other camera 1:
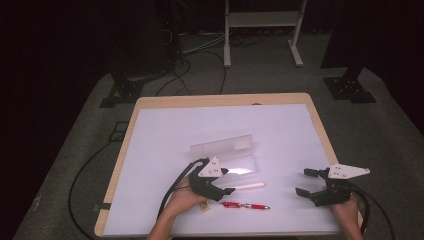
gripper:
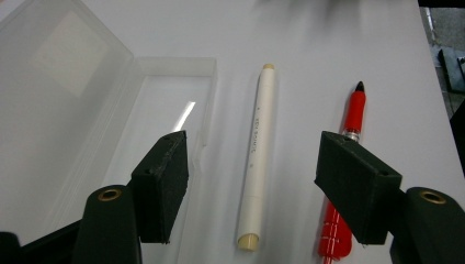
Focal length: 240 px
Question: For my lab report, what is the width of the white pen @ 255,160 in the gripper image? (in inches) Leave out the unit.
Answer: 0.5

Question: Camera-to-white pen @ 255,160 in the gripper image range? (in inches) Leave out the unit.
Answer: 6.2

